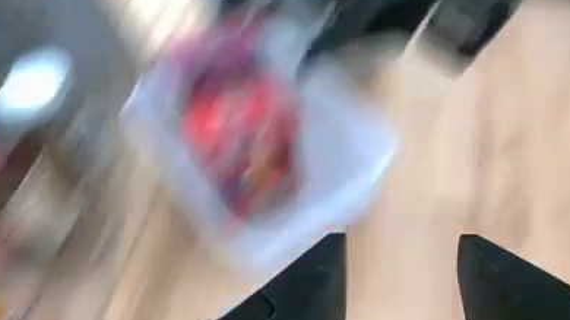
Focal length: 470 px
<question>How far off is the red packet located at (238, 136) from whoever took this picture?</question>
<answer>13.9 in.</answer>
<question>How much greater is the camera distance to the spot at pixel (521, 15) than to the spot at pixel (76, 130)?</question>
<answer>6.3 in.</answer>
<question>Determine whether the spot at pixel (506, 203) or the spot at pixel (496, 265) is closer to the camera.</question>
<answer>The spot at pixel (496, 265).</answer>
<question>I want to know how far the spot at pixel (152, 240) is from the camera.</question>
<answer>17.0 in.</answer>
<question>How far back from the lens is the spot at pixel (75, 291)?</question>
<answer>16.1 in.</answer>
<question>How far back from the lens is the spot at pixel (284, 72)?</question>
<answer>14.7 in.</answer>
